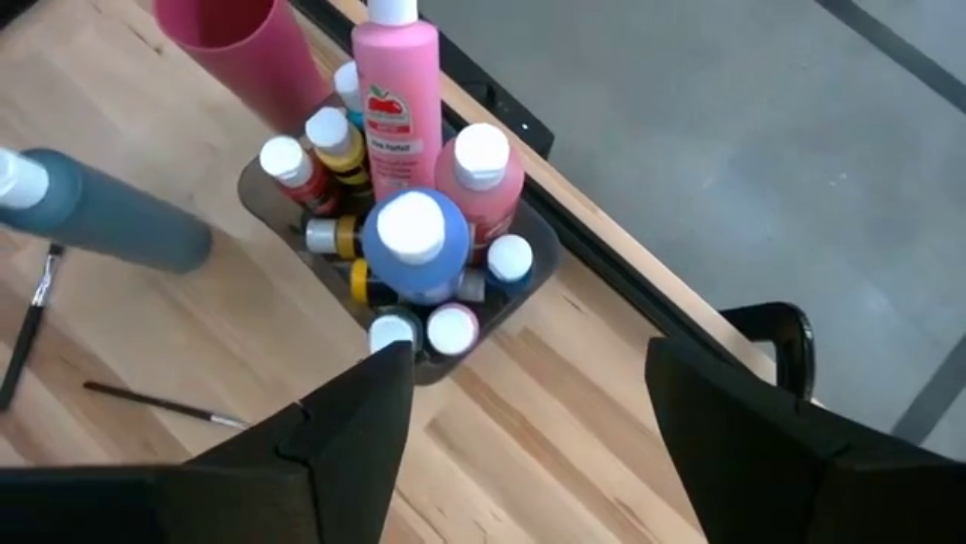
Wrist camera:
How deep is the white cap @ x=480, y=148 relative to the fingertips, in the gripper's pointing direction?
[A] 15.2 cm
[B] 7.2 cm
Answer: A
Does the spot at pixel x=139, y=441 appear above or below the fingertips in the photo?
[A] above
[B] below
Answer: B
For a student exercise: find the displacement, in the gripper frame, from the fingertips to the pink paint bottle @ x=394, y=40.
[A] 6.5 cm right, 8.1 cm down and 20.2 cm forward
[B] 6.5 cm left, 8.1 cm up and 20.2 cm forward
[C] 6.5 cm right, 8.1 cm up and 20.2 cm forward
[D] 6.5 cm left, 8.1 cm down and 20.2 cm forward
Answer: B
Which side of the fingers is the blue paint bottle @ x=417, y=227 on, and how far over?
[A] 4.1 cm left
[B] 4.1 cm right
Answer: A
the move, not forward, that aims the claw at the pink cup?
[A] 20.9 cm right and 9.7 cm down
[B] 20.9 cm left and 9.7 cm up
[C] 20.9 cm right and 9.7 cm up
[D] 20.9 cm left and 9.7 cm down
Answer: B
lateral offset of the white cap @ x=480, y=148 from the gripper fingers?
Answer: 1.7 cm left.
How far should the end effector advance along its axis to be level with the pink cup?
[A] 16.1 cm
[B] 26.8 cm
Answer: B
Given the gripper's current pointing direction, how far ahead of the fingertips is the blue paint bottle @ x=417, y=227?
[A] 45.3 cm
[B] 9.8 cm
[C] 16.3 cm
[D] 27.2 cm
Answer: B
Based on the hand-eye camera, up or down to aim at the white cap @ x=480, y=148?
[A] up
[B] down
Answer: A
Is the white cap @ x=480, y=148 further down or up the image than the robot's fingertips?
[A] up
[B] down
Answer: A
